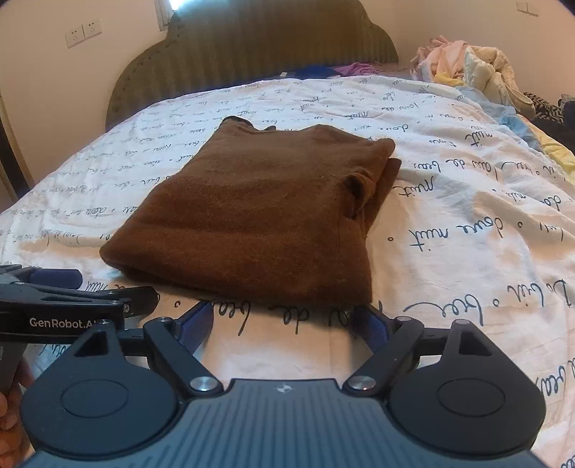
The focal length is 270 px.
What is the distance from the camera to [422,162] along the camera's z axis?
0.273 metres

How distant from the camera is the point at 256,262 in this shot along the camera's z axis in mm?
158

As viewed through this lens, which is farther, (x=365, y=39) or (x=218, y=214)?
(x=365, y=39)

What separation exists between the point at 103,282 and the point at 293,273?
167 millimetres

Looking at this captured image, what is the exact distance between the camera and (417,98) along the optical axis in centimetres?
44.2

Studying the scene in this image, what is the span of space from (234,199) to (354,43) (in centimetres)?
189.9

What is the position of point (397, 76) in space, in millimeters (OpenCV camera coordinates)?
(587, -860, 1120)

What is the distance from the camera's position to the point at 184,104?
25.96 inches

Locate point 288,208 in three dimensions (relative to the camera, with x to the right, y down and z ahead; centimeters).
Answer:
(0.3, -2.2, 18.0)

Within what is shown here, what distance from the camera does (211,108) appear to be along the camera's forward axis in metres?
0.596

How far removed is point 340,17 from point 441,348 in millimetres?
1944

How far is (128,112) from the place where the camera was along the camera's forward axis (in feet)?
3.152

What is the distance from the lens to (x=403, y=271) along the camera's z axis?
166mm

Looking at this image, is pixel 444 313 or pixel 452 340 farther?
pixel 444 313

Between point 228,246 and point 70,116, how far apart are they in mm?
1248

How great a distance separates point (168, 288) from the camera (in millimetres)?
177

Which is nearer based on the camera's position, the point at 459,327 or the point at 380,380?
the point at 380,380

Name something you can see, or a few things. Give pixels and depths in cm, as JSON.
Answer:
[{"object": "dark green headboard", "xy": [259, 47], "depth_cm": 114.4}]
